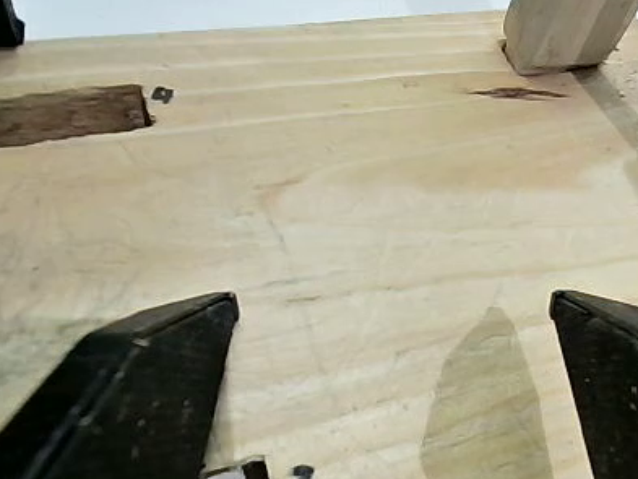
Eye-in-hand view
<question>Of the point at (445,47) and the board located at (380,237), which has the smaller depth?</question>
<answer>The board located at (380,237)</answer>
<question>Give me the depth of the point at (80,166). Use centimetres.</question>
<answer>12.6 centimetres</answer>
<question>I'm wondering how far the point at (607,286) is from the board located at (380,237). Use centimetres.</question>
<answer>6.0 centimetres</answer>
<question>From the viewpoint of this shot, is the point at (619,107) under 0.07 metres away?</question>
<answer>Nope</answer>
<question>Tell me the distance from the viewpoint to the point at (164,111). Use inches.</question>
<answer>5.5 inches</answer>
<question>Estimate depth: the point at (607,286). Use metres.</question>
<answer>0.119 metres</answer>
